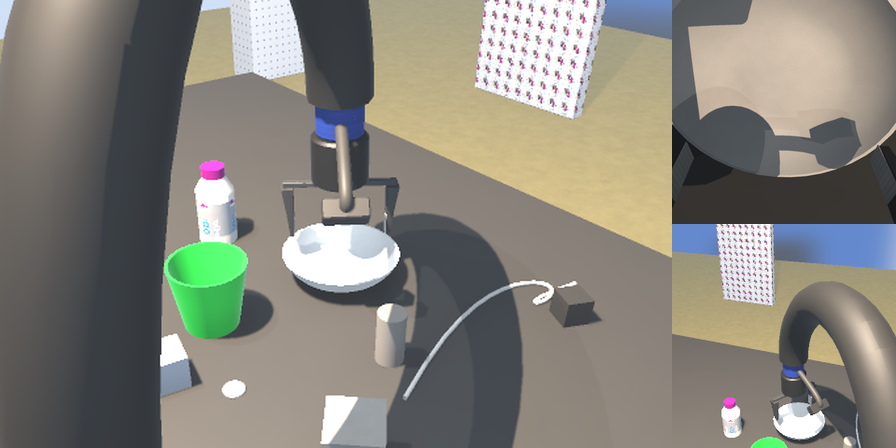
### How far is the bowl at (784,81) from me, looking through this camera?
0.135 m

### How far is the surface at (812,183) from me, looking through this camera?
0.225 m

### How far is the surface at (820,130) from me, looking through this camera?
0.155 m

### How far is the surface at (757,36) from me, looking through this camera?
0.116 m

